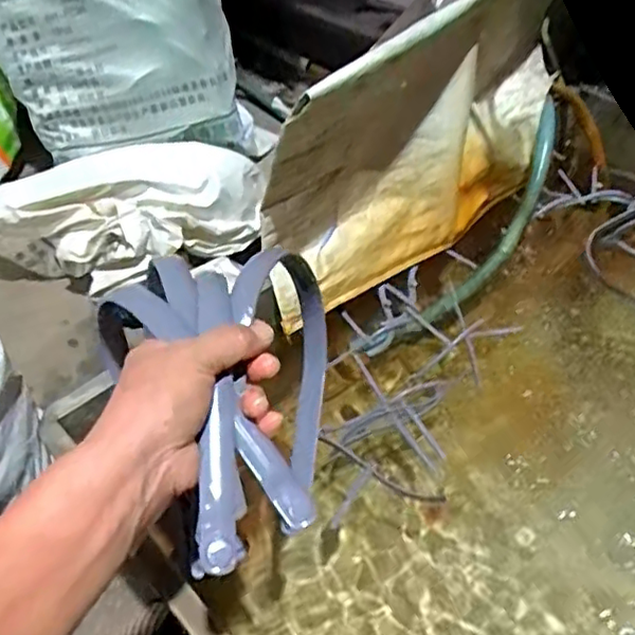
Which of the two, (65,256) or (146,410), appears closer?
(146,410)

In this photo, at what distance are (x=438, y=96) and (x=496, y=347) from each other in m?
0.31

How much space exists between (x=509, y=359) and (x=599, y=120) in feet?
1.55

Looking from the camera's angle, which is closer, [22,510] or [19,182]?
[22,510]

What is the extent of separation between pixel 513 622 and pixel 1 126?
1366mm

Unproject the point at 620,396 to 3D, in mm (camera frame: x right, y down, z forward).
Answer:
(345, 90, 763)

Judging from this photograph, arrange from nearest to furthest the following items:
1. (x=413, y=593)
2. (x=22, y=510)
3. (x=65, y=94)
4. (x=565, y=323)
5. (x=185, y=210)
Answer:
(x=22, y=510)
(x=413, y=593)
(x=565, y=323)
(x=185, y=210)
(x=65, y=94)

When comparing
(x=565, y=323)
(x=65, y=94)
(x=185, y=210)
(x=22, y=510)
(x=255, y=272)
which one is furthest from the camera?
(x=65, y=94)

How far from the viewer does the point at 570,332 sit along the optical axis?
834 millimetres

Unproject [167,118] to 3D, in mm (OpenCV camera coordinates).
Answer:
(-268, -357, 1200)

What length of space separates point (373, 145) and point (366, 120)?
0.06 m

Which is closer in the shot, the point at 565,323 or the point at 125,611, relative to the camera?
the point at 125,611

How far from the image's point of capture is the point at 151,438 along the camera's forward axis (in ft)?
1.10

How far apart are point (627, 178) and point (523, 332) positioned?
40.7 centimetres

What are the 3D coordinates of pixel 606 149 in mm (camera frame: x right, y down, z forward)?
(454, -263, 1052)

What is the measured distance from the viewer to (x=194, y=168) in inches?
40.48

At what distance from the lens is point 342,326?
0.86m

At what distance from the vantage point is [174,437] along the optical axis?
34.2cm

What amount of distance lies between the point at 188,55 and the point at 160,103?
0.405 feet

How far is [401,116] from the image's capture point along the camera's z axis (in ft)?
2.50

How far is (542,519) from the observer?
71.0cm

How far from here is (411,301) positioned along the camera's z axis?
89.0cm

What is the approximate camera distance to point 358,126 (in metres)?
0.70
